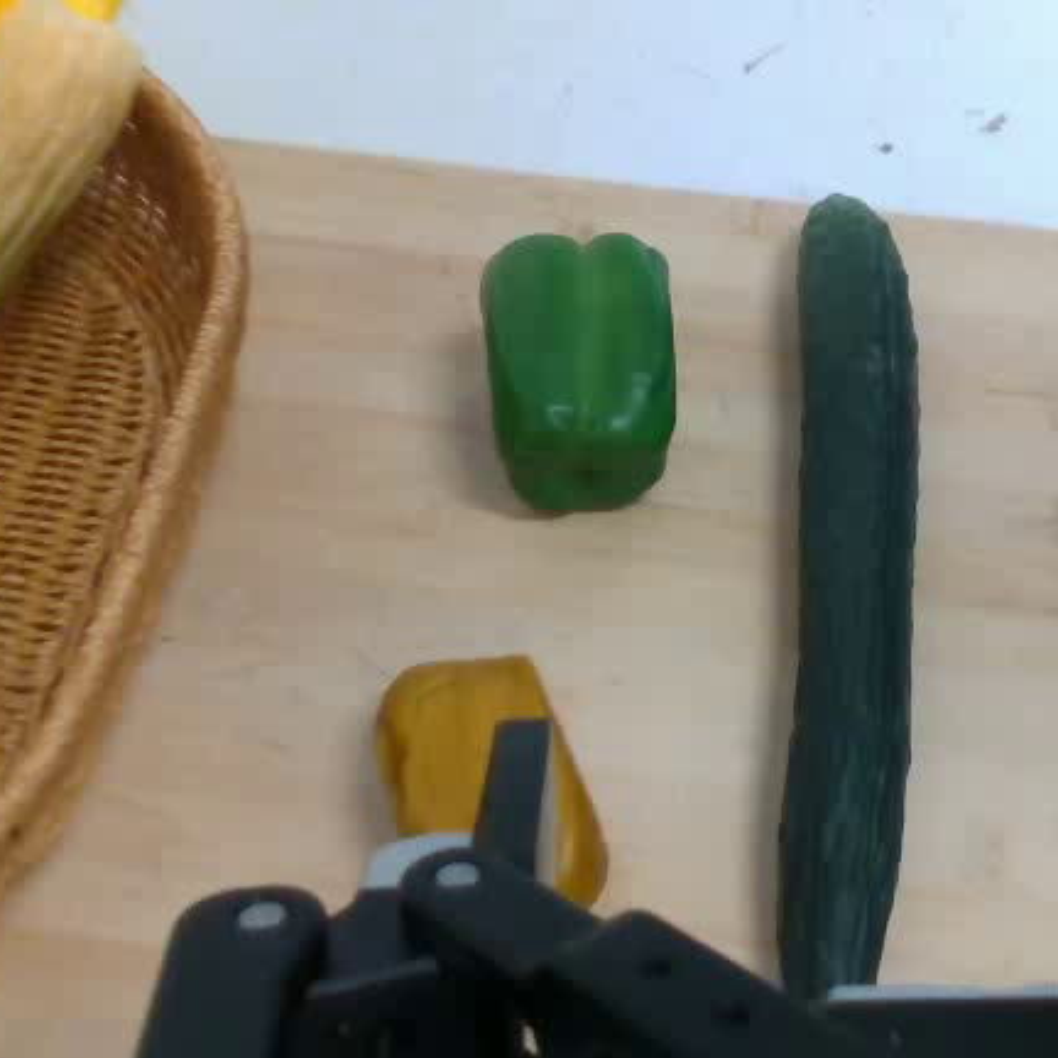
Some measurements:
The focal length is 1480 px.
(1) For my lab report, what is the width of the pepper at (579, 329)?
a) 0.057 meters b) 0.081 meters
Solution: a
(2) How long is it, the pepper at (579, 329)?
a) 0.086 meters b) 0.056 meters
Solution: a
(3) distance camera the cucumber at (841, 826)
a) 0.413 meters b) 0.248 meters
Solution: a
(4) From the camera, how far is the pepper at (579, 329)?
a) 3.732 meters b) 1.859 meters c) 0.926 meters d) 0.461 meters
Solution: d
